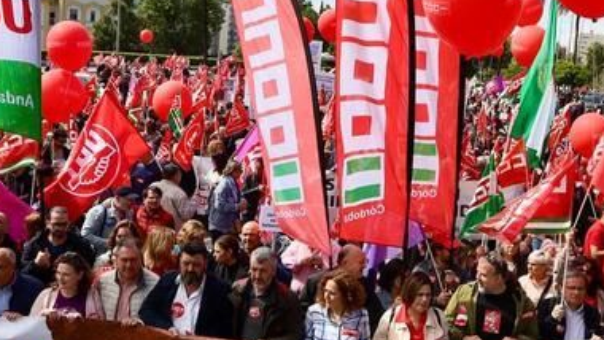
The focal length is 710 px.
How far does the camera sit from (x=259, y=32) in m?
6.20

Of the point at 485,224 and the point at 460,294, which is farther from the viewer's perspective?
the point at 485,224

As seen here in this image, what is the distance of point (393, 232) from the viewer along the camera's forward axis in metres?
6.04

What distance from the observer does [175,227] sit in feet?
27.3

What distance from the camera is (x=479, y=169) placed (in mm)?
13235

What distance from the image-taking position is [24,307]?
5.22m

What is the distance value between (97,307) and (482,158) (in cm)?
1218

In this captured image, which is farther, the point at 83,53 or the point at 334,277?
the point at 83,53

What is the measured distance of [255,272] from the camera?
16.5ft

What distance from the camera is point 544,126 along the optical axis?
8.29 m

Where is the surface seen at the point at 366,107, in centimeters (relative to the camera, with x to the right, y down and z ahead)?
(54, -52, 589)

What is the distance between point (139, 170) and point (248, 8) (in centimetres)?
467

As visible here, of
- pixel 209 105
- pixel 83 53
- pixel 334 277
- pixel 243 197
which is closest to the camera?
pixel 334 277

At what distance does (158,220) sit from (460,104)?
352 cm

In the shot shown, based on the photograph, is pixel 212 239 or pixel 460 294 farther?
pixel 212 239

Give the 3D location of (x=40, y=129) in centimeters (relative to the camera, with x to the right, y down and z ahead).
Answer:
(-217, -34, 597)

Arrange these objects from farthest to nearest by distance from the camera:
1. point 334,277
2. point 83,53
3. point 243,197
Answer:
point 83,53
point 243,197
point 334,277

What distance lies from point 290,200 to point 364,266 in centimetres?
87

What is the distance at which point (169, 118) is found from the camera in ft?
45.6

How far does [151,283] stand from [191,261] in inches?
20.6

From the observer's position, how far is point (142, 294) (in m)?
5.27

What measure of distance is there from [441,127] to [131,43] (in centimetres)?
6832

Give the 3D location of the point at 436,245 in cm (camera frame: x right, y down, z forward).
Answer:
(143, 79, 755)
